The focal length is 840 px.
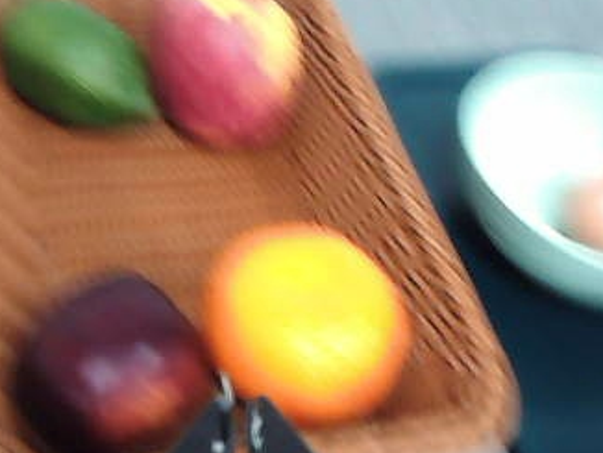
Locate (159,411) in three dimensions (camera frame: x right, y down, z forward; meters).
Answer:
(-0.049, 0.064, 0.287)

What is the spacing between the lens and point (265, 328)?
0.301m

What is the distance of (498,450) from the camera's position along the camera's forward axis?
0.363 meters

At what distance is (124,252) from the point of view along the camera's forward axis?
1.257ft

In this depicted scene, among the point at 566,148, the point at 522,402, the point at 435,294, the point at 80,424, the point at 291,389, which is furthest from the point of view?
the point at 566,148

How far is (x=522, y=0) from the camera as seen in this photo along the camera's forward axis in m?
0.593

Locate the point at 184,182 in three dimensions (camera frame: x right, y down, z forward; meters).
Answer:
(-0.059, -0.022, 0.416)

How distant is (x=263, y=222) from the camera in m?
0.409

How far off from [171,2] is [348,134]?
10.6 centimetres

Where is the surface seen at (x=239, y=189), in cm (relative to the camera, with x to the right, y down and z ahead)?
(-3.1, -1.9, 42.1)

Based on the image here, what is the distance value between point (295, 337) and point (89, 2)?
239 mm

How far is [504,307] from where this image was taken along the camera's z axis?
16.27 inches

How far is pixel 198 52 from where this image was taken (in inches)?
15.19

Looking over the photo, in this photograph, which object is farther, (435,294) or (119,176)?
(119,176)

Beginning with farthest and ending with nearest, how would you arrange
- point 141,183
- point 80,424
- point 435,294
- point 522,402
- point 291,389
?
point 141,183, point 522,402, point 435,294, point 291,389, point 80,424

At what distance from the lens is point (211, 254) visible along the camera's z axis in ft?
1.285

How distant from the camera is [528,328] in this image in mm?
407

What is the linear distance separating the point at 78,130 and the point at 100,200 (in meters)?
0.046

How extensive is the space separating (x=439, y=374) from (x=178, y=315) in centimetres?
10.2

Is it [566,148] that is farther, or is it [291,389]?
[566,148]

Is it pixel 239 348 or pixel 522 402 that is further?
pixel 522 402

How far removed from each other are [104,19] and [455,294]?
213 mm

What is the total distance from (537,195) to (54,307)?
10.73 inches
